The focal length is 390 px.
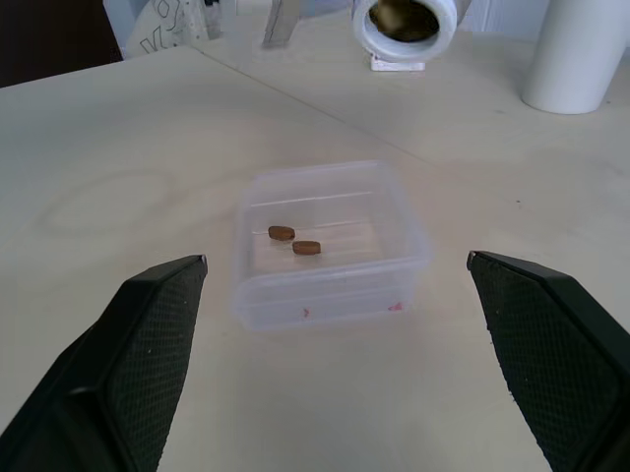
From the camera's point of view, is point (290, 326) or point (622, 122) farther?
point (622, 122)

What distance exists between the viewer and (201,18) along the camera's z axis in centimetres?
119.9

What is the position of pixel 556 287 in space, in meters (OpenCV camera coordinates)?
(0.047, 0.010, 0.072)

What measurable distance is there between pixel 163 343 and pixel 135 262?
215 millimetres

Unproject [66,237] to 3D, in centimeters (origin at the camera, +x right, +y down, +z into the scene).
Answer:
(-18.4, 0.1, 29.6)

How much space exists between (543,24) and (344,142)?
0.751ft

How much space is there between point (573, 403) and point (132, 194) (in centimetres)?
33.7

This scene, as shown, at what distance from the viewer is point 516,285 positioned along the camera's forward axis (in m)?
0.081

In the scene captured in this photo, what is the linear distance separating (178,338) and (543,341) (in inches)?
2.83

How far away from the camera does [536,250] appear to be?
0.252 metres

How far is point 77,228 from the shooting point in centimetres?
30.2

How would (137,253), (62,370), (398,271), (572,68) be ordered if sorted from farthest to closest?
(572,68), (137,253), (398,271), (62,370)

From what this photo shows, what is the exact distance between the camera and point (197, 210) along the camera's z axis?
12.10 inches

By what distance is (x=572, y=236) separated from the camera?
262 millimetres

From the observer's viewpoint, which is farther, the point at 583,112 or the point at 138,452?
the point at 583,112

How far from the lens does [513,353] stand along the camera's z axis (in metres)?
0.082

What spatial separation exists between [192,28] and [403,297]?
1.284 meters

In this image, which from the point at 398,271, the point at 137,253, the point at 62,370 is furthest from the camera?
the point at 137,253

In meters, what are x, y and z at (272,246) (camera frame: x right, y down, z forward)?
(-0.024, 0.007, 0.270)

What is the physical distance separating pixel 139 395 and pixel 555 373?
72mm

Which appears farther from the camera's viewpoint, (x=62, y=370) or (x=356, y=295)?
(x=356, y=295)

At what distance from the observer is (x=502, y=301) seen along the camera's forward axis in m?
0.087

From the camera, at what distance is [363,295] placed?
0.689ft
